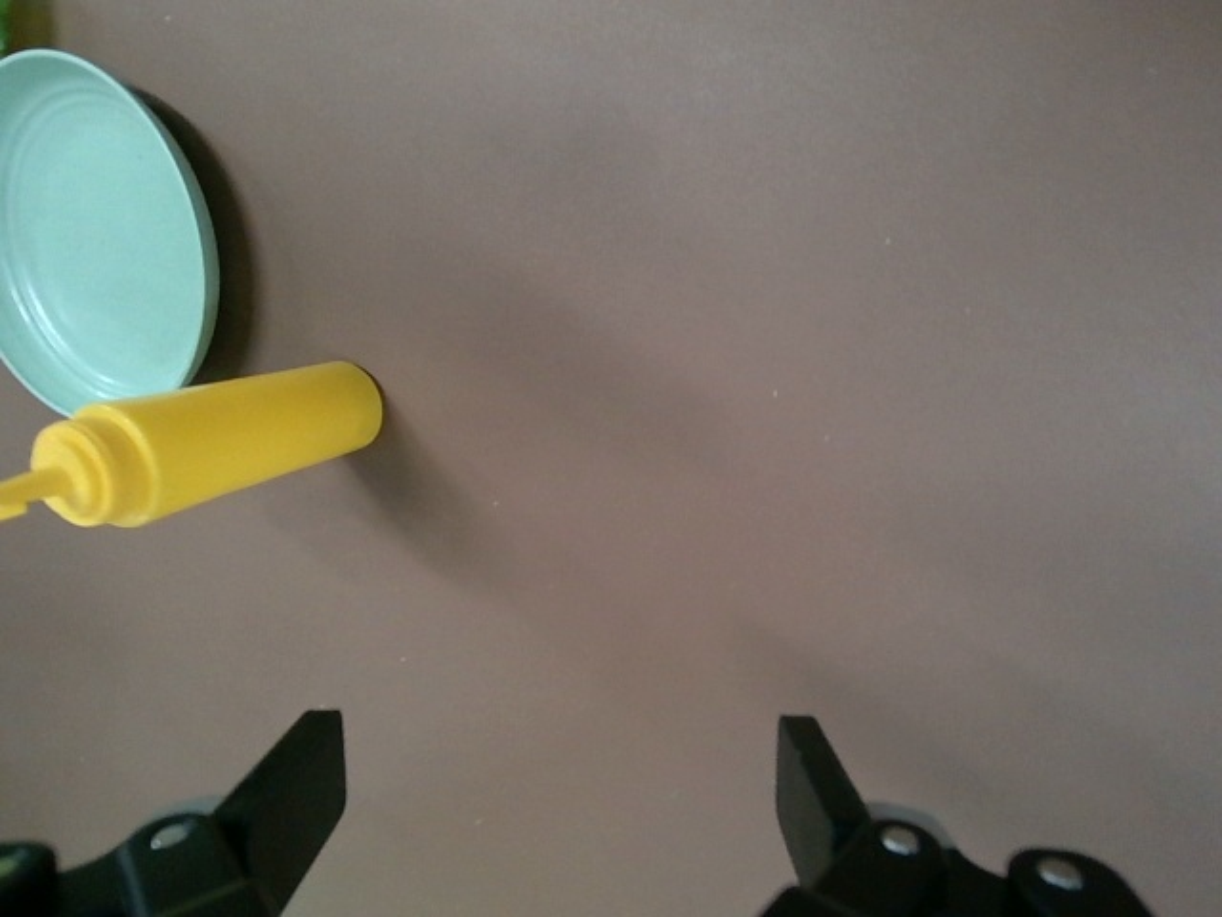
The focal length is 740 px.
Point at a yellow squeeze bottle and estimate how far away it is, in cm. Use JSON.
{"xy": [128, 463], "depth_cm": 26.6}
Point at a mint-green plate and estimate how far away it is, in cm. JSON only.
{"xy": [107, 243], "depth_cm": 42.5}
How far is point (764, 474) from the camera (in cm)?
32.5
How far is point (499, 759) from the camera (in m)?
0.42
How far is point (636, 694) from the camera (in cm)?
37.6
